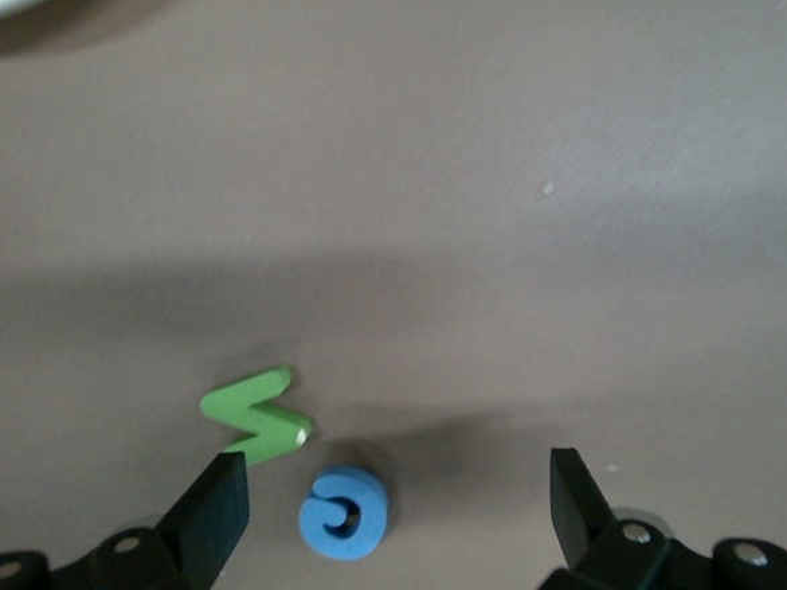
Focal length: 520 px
On which side of the green zigzag letter at 257,413, right or left as the camera sees it, should a brace go so it doesn't tip when the gripper pulls it sideways? right
Counting pixel columns from the left edge, does the green zigzag letter at 257,413 come before the middle column? yes
Suppose the image is mirrored top-to-bottom; is the green zigzag letter at 257,413 then positioned higher in it than the blue curled letter at 343,514? no
